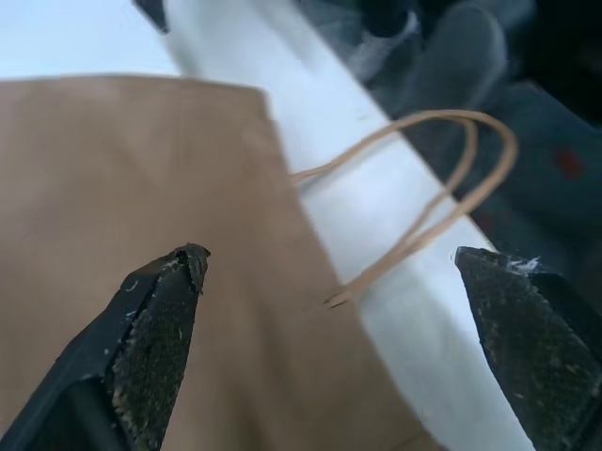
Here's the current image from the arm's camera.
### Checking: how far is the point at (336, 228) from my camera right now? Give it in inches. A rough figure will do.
Roughly 8 inches.

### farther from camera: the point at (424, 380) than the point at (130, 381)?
Yes.

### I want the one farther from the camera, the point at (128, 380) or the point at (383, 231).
The point at (383, 231).

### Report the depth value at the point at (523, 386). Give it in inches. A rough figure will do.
Roughly 3 inches.

